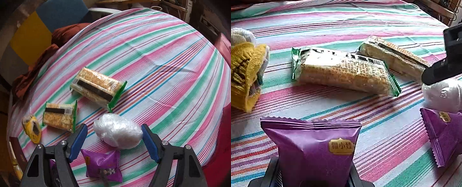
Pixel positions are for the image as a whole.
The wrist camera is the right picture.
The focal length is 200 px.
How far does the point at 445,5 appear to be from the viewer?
143.7cm

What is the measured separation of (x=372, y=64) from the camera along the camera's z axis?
0.20m

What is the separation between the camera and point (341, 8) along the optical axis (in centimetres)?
40.4

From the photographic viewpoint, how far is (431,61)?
32.0 centimetres

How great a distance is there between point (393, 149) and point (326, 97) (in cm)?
7.5

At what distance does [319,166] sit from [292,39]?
20.4cm

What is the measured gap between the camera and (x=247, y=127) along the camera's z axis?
12.8 centimetres

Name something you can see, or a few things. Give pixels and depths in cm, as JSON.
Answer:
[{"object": "purple snack packet", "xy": [314, 157], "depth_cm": 8.6}]

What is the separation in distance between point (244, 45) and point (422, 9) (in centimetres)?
176.8

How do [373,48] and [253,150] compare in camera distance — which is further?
[373,48]

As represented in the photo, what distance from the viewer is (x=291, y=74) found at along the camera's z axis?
19.1 centimetres

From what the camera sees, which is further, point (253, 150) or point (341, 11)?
point (341, 11)

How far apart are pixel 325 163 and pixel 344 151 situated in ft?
0.04

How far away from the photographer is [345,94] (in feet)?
0.62

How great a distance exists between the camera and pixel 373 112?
7.06 inches

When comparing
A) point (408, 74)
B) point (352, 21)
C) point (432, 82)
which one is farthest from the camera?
point (352, 21)

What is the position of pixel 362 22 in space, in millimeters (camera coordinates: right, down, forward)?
(36, -142, 372)

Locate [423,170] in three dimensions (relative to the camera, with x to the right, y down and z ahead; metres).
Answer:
(0.064, 0.060, 0.141)
